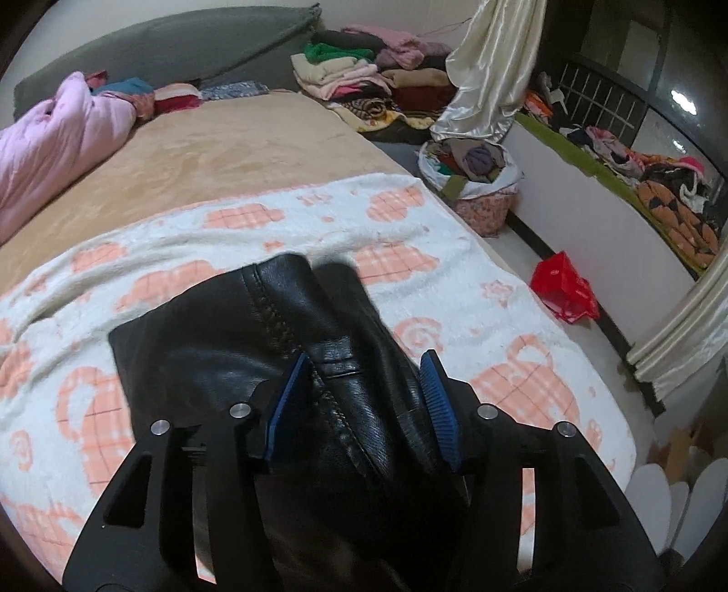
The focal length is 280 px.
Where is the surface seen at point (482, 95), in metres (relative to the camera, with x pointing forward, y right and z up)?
(1.180, 0.654, 1.098)

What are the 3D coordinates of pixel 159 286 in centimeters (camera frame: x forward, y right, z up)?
(29.8, -27.2, 0.8)

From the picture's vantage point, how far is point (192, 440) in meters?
0.061

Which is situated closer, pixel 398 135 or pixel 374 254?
pixel 374 254

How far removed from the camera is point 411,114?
132.5 centimetres

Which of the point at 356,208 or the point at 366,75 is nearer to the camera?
the point at 356,208

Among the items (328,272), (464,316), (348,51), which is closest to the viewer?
(328,272)

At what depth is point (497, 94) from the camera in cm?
114.7

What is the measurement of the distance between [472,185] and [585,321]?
0.957 meters

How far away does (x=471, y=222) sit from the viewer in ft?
4.459

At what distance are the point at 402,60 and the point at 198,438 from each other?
1.667 m

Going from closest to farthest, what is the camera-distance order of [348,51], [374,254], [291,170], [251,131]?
[374,254] < [291,170] < [251,131] < [348,51]

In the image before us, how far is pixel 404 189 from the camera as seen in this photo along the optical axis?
56.3 cm

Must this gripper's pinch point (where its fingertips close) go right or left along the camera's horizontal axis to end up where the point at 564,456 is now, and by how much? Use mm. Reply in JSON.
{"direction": "right", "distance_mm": 51}

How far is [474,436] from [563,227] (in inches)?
65.58

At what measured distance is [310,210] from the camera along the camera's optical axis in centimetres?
47.3

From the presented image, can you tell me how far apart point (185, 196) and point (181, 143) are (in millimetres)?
389

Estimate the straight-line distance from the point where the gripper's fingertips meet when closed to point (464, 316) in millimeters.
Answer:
273

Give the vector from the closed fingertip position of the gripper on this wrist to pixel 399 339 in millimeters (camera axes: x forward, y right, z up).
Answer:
(195, 41, -20)

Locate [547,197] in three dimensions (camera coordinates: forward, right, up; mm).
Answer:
(1292, 1046, 540)

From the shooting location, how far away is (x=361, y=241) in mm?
425

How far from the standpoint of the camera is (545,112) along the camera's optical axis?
47.49 inches

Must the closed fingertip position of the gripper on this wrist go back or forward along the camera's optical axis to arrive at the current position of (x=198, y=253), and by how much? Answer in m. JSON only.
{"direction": "forward", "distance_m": 0.219}

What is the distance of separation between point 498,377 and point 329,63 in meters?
1.497

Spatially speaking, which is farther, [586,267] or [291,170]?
[586,267]

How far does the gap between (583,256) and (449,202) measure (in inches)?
32.45

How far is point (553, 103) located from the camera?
4.001ft
